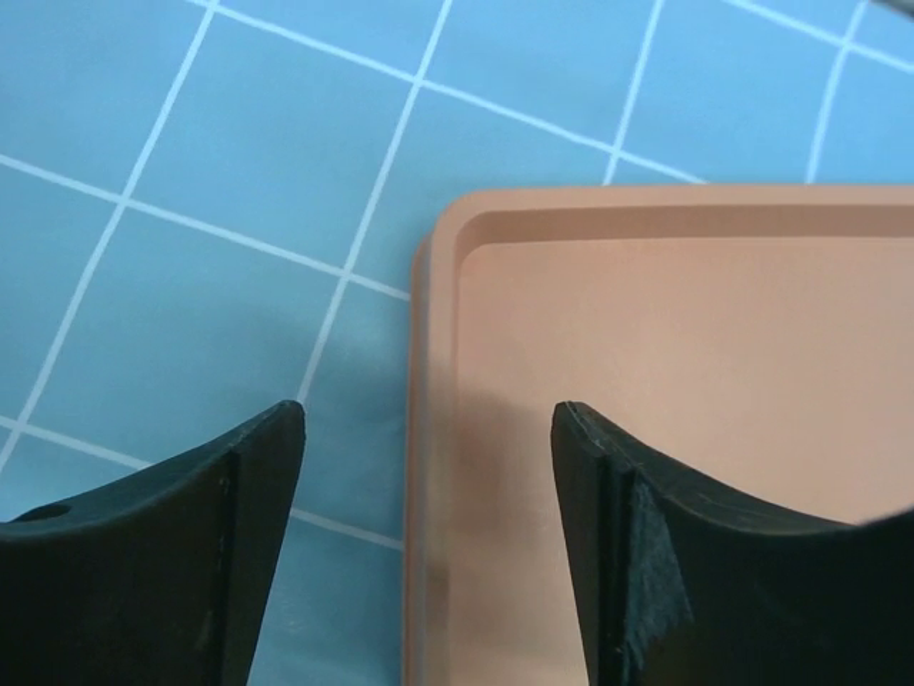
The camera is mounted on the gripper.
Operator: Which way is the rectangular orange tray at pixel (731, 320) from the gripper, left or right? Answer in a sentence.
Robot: To grasp the rectangular orange tray at pixel (731, 320), the jaws have to slide right.
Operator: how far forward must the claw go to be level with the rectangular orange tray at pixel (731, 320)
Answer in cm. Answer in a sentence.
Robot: Looking down the gripper's axis, the fingertips are behind the rectangular orange tray at pixel (731, 320) by 6.0 centimetres.
